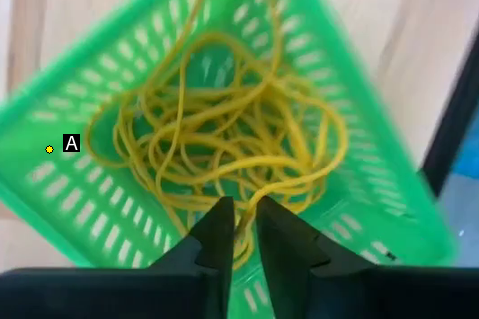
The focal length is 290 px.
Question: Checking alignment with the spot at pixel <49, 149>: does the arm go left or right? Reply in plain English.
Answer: I'd say left.

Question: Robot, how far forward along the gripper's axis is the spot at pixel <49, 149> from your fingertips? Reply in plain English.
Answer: That'd be 0.8 centimetres.

